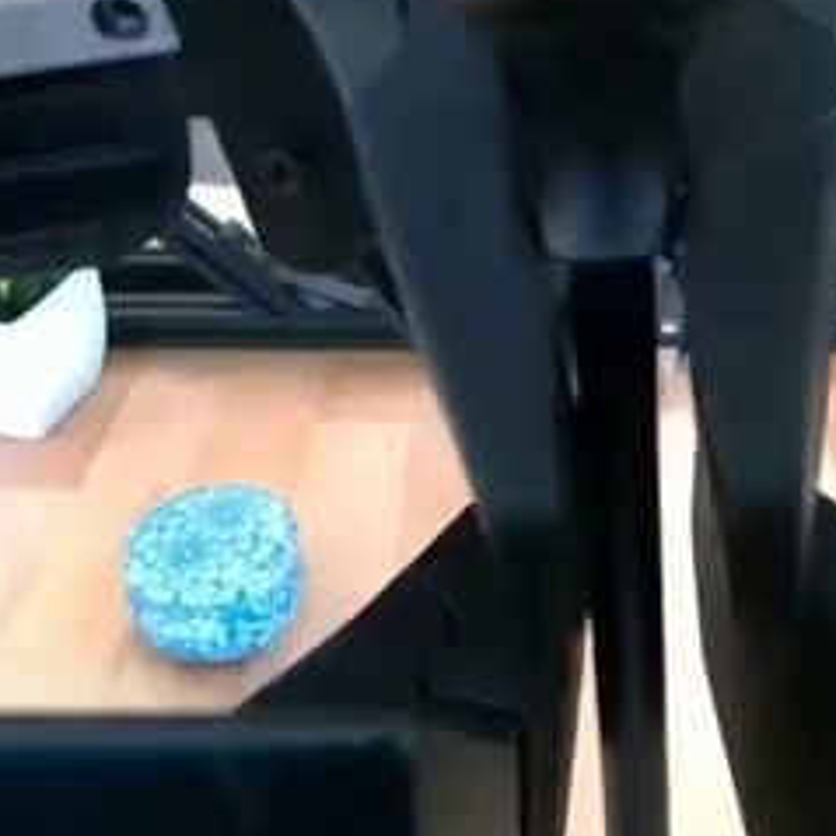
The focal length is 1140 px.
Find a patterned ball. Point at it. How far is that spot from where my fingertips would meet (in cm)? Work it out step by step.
Where the fingertips would meet: at (654, 482), depth ≈ 10.9 cm
Patterned ball: at (211, 557), depth ≈ 39.6 cm
Forward = object depth - fingertip depth = 39.6 - 10.9 = 28.7 cm
Right of the fingertips ≈ -12.7 cm
Down from the fingertips ≈ 7.5 cm
Straight-line distance = √(forward² + right² + down²) = √(28.7² + (-12.7)² + 7.5²) = 32.3 cm
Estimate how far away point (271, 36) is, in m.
0.12
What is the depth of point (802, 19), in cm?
7.9
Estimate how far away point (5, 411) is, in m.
0.50
